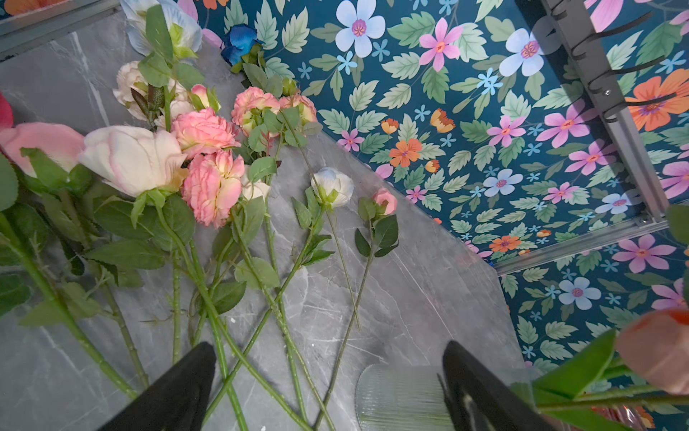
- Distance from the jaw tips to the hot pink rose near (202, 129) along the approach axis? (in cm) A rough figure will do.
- 19 centimeters more.
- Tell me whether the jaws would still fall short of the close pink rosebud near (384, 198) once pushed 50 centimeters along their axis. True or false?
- False.
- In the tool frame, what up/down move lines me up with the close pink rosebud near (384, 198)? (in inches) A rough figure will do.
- Move the gripper 4 inches down.
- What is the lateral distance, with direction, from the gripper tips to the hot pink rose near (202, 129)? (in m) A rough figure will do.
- My estimate is 0.13 meters to the left.
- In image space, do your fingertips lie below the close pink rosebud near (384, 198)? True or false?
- True.
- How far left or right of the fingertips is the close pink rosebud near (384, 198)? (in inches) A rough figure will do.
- It's 4 inches to the right.
